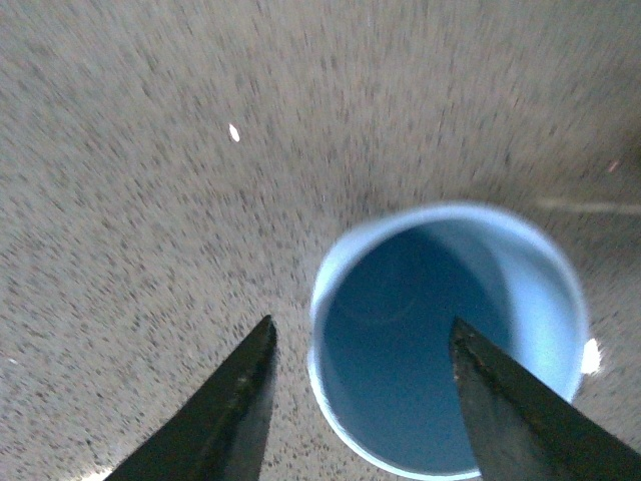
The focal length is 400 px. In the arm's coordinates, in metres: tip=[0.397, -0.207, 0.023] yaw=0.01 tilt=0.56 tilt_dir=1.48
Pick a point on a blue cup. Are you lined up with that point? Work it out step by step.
Blue cup: pixel (502, 288)
Spot straight below the gripper: (321, 295)
Offset right in the image ≈ 0.051 m
Offset up in the image ≈ 0.010 m
Image right, in the arm's axes = (cos(yaw), sin(yaw)) = (cos(0.01), sin(0.01)) = (1.000, 0.010)
Image up, in the arm's axes = (-sin(yaw), cos(yaw)) = (-0.010, 1.000)
Move = offset right × image right + offset up × image up = 0.051 × (1.000, 0.010) + 0.010 × (-0.010, 1.000) = (0.051, 0.011) m
Goal = tip + move = (0.397, -0.207) + (0.051, 0.011) = (0.448, -0.196) m
Distance to move = √(0.051² + 0.011²) = 0.052 m
Lined up (within 0.02 m)? 0.052 ≥ 0.02, so no
